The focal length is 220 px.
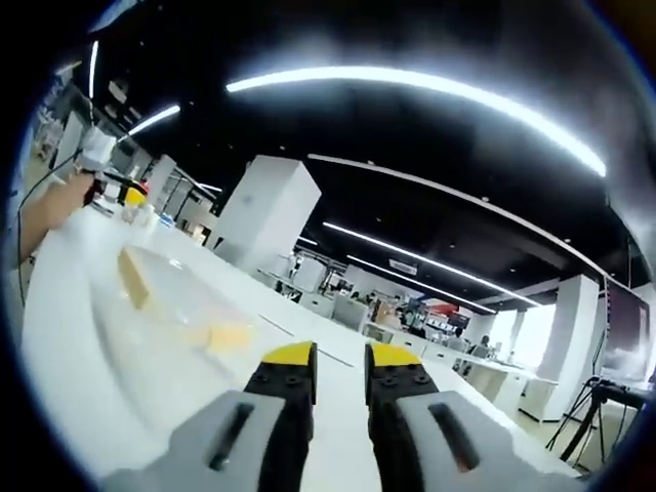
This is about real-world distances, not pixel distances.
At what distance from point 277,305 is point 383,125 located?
2.202 m

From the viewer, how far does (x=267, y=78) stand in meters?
1.731

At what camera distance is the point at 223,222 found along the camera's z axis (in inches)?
124.82

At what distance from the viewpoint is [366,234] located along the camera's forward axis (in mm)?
4801

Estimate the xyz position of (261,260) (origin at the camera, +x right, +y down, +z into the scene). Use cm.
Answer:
(-117.8, 17.0, 310.7)

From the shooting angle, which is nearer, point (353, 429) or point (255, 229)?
point (353, 429)

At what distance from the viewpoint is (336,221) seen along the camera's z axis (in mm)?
4917

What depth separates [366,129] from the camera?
7.504 ft

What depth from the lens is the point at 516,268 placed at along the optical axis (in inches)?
122.16

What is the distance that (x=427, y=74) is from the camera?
3.798 ft

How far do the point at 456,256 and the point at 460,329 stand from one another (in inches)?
66.71

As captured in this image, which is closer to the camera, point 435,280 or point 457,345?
point 457,345

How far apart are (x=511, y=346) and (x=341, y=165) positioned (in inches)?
219.75

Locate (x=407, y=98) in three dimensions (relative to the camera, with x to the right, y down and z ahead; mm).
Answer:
(649, -1459, 1651)

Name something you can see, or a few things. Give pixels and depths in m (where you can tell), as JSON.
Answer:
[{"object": "table", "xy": [62, 339]}, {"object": "storage box", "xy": [169, 313], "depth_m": 0.252}]

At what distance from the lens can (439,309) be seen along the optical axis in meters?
4.432

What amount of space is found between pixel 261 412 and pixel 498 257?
4255 mm

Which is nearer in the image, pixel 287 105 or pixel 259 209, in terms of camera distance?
pixel 287 105
